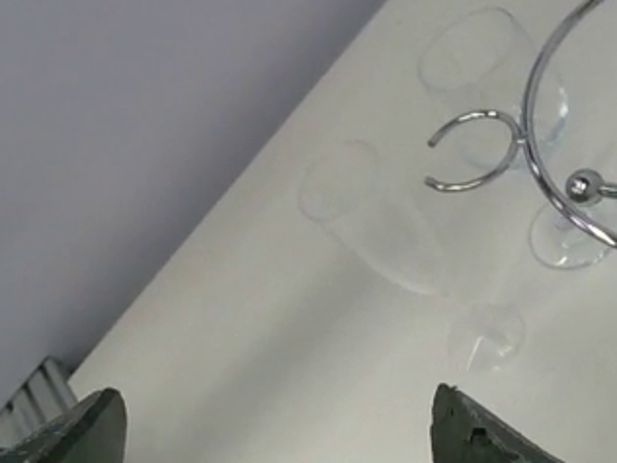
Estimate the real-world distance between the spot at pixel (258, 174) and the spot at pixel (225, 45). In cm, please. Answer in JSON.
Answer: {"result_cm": 15.2}
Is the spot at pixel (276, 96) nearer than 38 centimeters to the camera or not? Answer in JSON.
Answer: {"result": false}
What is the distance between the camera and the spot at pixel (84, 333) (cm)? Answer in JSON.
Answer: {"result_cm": 91.2}
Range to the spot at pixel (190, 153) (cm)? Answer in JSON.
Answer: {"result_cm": 90.1}
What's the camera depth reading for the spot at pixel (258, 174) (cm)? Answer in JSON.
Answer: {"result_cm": 85.4}
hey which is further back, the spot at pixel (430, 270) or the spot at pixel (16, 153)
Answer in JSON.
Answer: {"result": "spot at pixel (16, 153)"}
